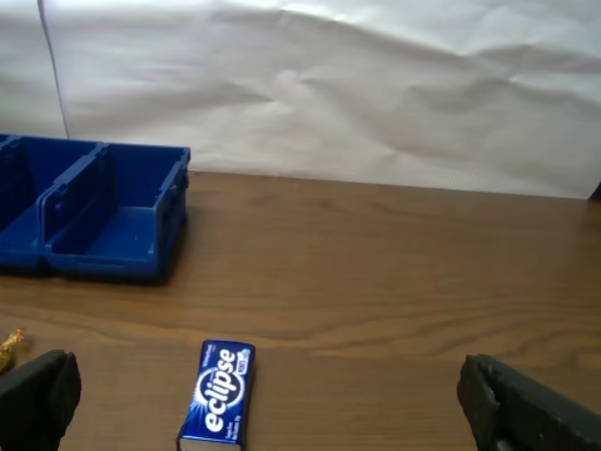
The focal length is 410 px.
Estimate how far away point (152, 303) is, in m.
0.357
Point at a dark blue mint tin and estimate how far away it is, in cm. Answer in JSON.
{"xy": [213, 430], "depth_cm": 23.4}
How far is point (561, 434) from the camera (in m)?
0.069
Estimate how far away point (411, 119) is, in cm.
57.5
